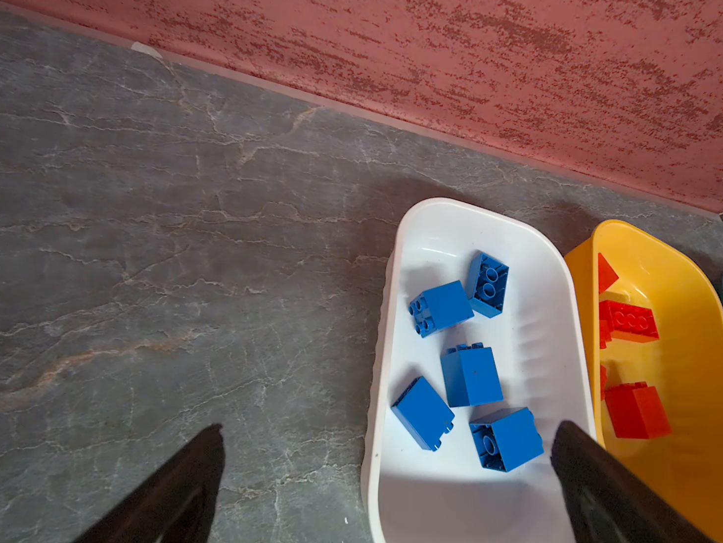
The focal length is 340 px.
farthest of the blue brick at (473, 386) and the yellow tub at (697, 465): yellow tub
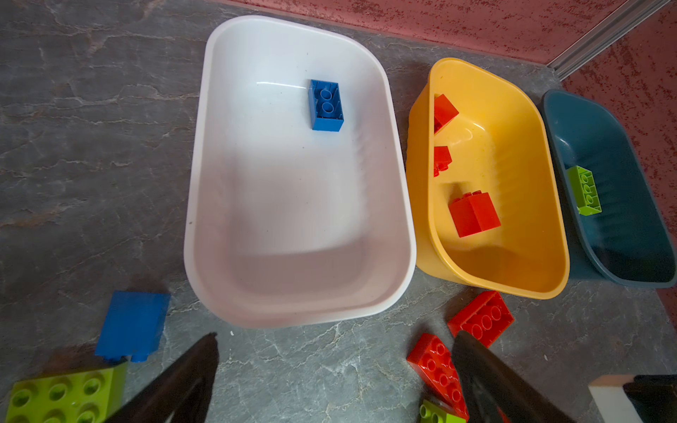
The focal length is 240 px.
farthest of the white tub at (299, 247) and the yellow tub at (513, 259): yellow tub
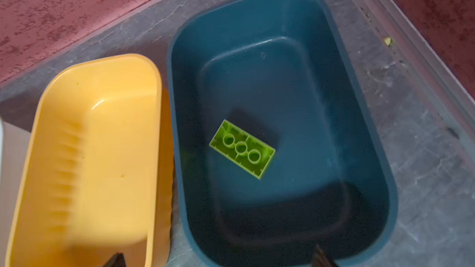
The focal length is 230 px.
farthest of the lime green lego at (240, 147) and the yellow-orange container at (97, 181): yellow-orange container
